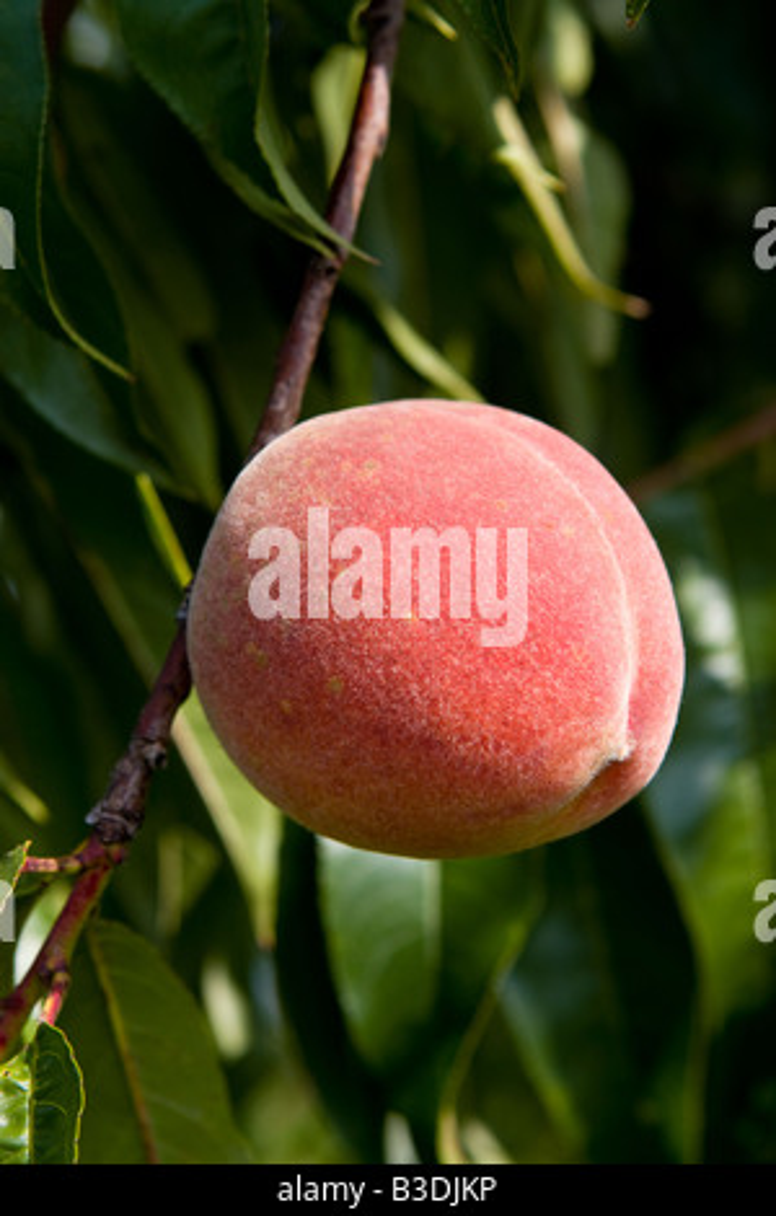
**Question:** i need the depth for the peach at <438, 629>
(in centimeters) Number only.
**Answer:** 33.5

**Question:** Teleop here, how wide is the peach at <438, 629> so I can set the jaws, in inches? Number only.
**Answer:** 2.9

